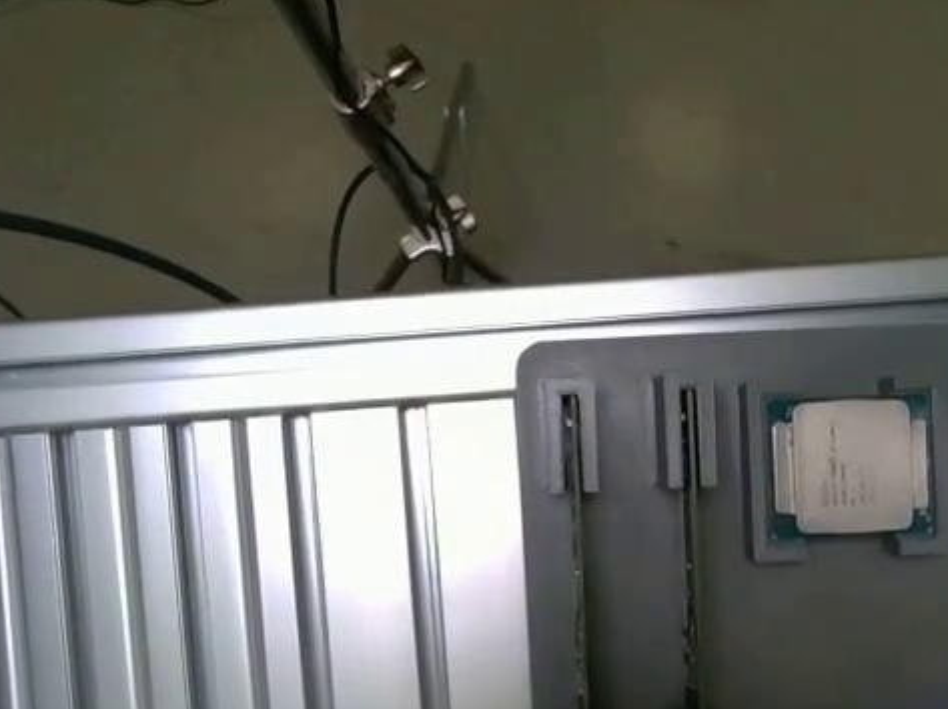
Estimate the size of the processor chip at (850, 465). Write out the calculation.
Actual size ≈ 5.0 cm
Opposite edges: (771, 469), (928, 463)
Size in pixels = √((928 - 771)² + (469 - 463)²) = 157 px
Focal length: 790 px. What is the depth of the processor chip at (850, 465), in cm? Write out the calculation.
Depth = focal length × actual size / size in pixels = 790 × 5.0 / 157 = 25.2 cm
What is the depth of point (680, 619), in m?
0.26
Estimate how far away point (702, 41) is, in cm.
113.0
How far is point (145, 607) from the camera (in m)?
0.27
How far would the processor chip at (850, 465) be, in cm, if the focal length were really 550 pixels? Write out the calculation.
Depth = focal length × actual size / size in pixels = 550 × 5.0 / 157 = 17.5 cm
